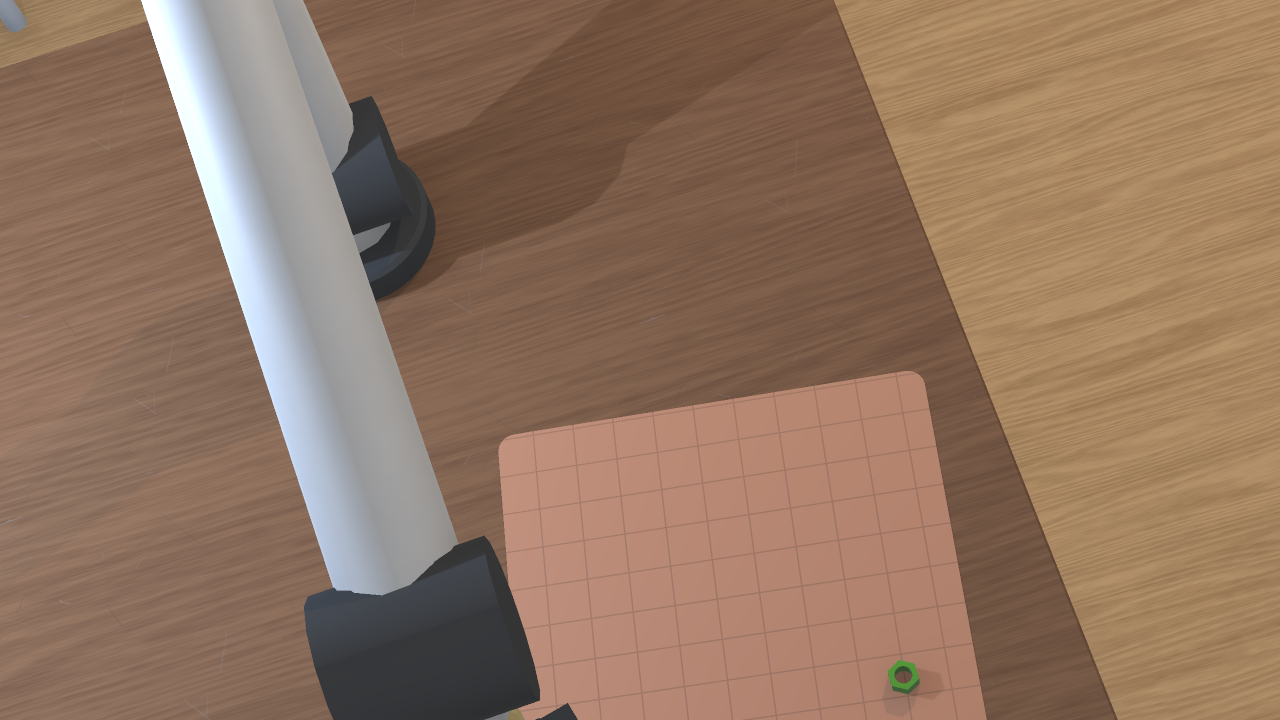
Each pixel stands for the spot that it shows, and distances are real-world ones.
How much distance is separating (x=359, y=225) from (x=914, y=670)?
0.53 metres

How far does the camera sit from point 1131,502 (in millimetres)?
2355

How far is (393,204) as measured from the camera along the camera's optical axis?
1.61 metres

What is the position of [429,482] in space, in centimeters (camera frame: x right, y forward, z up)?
(-11.8, 120.1, -6.8)

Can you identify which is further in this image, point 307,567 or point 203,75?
point 307,567

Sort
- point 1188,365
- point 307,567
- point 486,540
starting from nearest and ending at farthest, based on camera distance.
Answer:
point 486,540 → point 307,567 → point 1188,365

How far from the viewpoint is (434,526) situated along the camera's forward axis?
1188 mm

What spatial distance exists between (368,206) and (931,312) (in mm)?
427

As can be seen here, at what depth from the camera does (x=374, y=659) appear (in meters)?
1.15

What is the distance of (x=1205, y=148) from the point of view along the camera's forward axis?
2.54m

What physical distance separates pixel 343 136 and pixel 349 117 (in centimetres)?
1.7

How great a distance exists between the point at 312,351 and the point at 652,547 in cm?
42.5

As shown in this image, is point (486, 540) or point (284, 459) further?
point (284, 459)

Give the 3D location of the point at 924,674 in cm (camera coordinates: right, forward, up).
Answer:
(19.5, 147.6, -21.6)

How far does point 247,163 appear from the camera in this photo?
122.4cm

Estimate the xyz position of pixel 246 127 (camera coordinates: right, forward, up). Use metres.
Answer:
(-0.225, 1.229, 0.133)

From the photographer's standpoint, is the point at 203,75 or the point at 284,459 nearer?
the point at 203,75

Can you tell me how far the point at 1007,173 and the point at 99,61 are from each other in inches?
45.70

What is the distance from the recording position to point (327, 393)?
1192 mm

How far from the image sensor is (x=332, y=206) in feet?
4.06

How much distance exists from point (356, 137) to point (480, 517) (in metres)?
0.29

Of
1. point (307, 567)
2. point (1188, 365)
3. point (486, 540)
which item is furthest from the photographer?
point (1188, 365)

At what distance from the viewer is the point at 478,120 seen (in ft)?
5.73
